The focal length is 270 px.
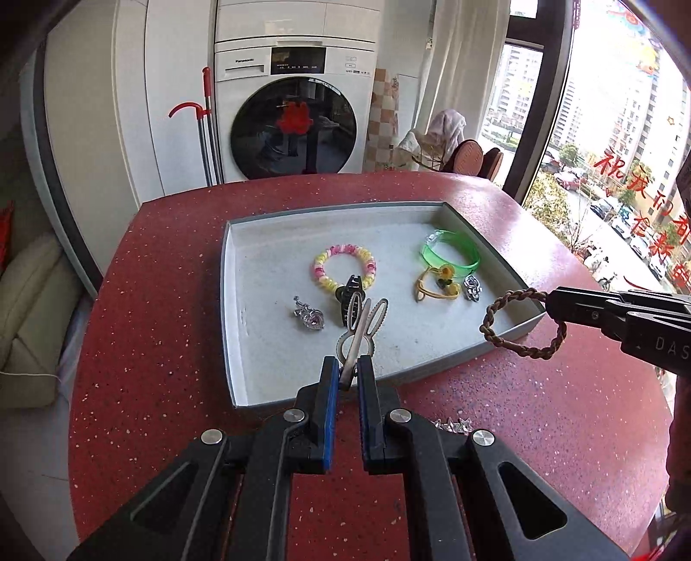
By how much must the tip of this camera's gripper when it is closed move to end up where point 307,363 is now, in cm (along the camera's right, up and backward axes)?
(-3.2, -1.8, -7.1)

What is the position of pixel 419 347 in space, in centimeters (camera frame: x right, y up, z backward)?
(6.0, -4.5, -21.9)

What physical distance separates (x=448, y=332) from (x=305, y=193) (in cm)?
29.6

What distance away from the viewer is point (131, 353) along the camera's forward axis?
0.607 ft

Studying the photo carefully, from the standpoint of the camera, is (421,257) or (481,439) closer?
(481,439)

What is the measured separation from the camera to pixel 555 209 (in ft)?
11.22

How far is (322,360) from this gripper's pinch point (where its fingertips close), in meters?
0.08

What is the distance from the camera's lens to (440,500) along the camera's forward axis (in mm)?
44

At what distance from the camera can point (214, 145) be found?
0.63 meters

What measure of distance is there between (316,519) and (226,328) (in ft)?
0.49

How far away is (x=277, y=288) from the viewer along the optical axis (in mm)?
250

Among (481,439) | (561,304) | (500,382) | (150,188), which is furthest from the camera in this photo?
(150,188)

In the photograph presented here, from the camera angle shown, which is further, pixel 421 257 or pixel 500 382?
pixel 421 257

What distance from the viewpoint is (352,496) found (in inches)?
5.43

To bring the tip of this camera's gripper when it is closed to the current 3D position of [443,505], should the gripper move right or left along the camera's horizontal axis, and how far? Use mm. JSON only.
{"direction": "right", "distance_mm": 21}

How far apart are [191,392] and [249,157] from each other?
0.96m

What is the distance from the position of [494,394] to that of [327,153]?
1048 mm

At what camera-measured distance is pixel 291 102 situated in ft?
2.50

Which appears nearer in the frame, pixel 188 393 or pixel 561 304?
pixel 561 304

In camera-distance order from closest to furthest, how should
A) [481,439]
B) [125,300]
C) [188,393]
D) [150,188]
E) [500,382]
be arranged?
[481,439], [188,393], [500,382], [125,300], [150,188]

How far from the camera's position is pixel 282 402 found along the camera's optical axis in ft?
0.48

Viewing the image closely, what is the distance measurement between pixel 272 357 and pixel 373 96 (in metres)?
1.15

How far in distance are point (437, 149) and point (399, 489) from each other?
1.01 m

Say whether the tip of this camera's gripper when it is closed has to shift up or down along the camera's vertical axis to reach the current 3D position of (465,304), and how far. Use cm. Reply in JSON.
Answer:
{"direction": "up", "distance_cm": 2.6}

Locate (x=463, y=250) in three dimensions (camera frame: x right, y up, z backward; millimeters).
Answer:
(149, 57, -319)

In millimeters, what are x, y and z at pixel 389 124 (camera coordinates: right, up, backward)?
(187, 768, -1015)

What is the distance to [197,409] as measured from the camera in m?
0.17
